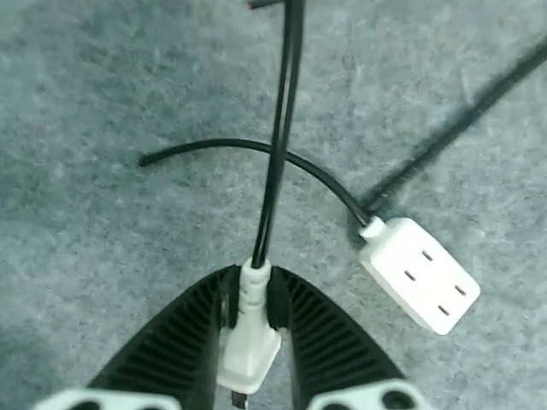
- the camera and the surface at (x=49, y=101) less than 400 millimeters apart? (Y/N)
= Y
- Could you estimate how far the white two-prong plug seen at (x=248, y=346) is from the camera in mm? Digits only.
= 120
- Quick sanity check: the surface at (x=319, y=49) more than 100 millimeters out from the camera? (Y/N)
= Y
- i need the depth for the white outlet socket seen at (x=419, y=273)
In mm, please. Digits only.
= 165
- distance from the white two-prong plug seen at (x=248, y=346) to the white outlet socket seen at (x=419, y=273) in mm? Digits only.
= 84
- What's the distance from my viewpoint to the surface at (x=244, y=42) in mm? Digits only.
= 181
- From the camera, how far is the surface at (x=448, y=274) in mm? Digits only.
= 167
